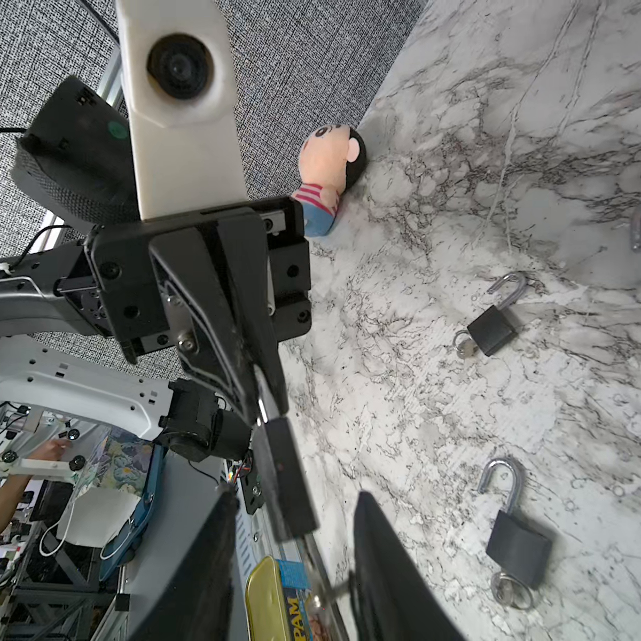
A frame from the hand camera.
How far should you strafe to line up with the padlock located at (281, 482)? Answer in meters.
left 0.003
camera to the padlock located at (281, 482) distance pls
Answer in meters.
0.094
